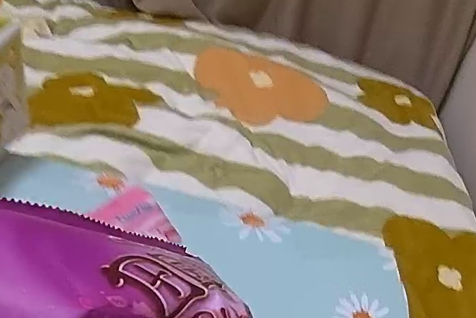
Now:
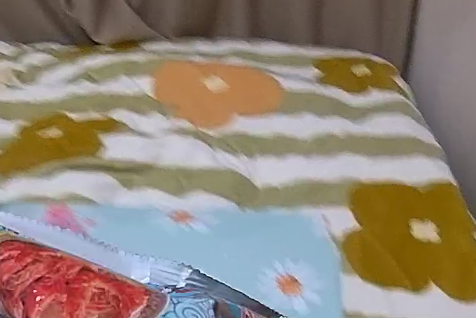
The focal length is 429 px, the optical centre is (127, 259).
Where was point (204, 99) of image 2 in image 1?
[246, 91]
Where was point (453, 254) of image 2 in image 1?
[472, 307]
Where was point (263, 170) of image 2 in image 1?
[301, 180]
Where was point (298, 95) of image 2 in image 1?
[342, 111]
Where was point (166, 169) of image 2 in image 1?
[203, 157]
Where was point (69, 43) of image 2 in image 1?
[107, 4]
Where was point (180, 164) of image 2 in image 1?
[218, 155]
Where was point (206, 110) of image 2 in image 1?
[247, 103]
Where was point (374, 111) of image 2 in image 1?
[413, 146]
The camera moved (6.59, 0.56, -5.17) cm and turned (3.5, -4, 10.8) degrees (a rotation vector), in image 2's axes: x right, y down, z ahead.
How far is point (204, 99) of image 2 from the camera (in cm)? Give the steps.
Match in image 1: (246, 91)
Lens distortion: too large to triangulate
Depth by eye ~ 77.3 cm
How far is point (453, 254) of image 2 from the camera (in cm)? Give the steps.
Match in image 1: (472, 307)
Lens distortion: too large to triangulate
Depth by eye ~ 45.0 cm
